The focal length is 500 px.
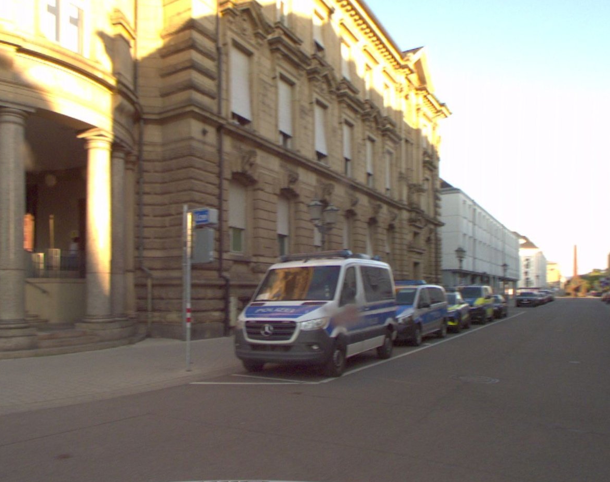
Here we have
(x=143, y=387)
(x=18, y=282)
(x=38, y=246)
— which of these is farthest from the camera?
(x=38, y=246)

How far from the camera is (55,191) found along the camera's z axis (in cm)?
1932

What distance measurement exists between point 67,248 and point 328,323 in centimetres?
1400

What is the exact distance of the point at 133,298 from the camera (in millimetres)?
15672

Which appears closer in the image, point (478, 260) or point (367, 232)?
point (367, 232)

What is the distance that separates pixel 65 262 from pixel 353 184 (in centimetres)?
1679

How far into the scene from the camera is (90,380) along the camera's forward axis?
8366 mm

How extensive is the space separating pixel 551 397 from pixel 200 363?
6.65 metres

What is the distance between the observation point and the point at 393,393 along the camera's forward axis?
7.68 metres

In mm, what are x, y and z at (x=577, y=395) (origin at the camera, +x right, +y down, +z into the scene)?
(3981, 2310, 8137)

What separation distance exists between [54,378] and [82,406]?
2328 millimetres

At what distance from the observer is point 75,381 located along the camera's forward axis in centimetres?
826

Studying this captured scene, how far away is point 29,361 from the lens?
10.1 metres

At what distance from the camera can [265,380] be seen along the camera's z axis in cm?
875

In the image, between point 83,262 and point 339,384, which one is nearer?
point 339,384

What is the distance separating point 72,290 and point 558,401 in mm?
14024

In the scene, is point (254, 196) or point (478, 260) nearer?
point (254, 196)

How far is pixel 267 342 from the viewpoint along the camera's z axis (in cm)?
901

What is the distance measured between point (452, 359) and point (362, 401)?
17.8 feet

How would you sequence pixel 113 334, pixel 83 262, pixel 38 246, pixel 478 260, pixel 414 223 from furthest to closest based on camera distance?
pixel 478 260, pixel 414 223, pixel 38 246, pixel 83 262, pixel 113 334

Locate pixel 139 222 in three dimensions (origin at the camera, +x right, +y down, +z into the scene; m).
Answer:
(-5.58, -0.64, 16.30)

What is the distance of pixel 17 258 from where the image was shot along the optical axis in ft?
36.2

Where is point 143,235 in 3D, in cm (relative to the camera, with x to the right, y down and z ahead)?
(-542, -20, 1616)
